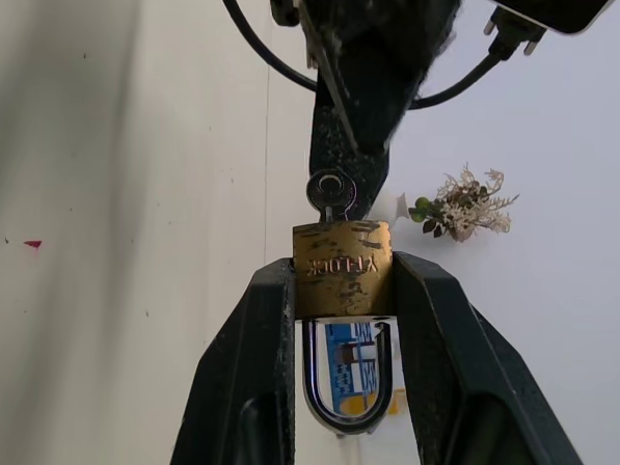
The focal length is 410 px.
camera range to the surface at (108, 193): 20.1 cm
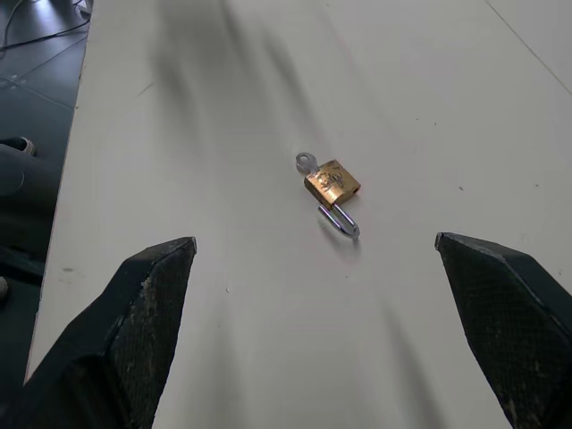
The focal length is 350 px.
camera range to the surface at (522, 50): 30.6 cm
